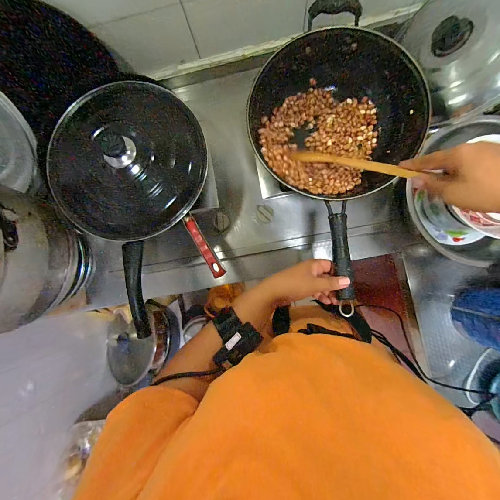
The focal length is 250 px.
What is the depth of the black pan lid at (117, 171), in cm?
48.4
